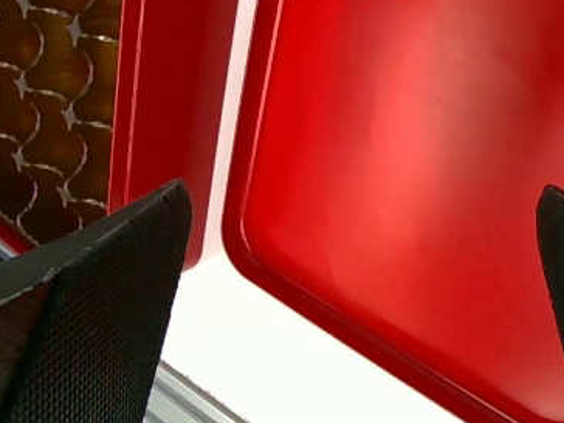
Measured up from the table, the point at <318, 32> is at 0 in.
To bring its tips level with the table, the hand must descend 4 in.
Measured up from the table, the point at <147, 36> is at 2 in.
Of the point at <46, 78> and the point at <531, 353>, the point at <46, 78> is higher.
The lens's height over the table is 8 in.
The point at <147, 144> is 2 in above the table.
